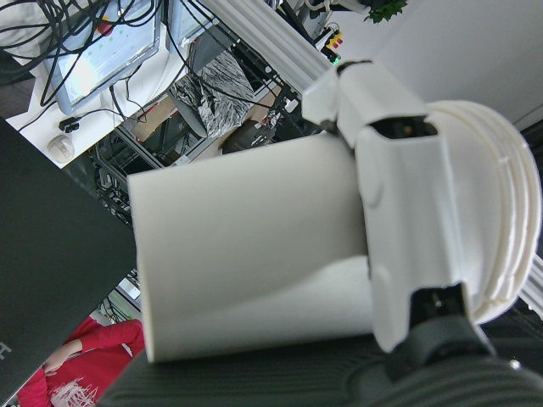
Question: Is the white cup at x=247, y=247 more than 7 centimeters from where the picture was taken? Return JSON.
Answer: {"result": true}

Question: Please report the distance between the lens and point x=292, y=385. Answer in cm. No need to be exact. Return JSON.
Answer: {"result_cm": 10}

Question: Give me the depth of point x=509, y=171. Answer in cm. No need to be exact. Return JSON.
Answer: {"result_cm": 11}

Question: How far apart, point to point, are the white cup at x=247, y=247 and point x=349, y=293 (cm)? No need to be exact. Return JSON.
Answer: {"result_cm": 3}

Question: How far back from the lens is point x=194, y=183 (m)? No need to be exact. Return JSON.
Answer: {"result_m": 0.12}

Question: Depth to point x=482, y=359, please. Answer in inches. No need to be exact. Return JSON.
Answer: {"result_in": 3}

